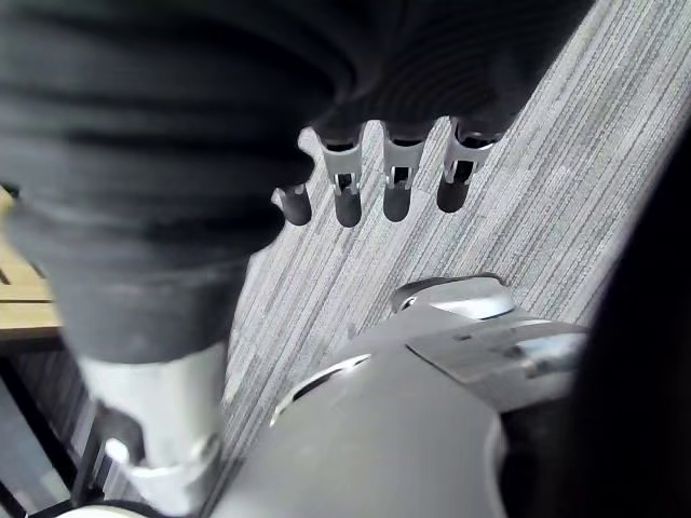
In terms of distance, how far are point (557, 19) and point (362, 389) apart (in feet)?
0.349

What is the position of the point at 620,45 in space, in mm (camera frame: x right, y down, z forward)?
(456, -364, 516)

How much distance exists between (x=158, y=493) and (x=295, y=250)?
0.697 metres

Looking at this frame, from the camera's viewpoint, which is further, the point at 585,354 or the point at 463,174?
the point at 463,174

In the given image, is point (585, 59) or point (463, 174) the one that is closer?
point (463, 174)

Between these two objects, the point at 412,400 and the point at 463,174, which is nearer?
the point at 412,400

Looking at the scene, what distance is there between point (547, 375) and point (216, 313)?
0.309ft

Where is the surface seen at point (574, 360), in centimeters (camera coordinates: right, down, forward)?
(7.6, 2.9, 10.4)

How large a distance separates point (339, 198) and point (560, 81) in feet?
1.978

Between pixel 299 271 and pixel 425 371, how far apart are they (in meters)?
0.660

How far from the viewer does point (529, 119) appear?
0.569m

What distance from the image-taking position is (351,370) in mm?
125

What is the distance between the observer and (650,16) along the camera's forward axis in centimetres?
49.5

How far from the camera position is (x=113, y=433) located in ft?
0.216

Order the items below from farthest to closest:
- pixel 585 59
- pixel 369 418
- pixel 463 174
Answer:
pixel 585 59
pixel 463 174
pixel 369 418

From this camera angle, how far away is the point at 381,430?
0.088 m

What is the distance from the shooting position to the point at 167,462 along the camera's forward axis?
7.2 centimetres

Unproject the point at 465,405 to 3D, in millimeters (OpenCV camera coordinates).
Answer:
(34, 36, 87)

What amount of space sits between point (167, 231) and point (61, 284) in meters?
0.020

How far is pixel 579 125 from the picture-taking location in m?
0.541

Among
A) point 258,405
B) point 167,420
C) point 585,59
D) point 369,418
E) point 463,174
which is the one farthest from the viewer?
point 258,405

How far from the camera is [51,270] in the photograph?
0.171ft

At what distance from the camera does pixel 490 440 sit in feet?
0.249
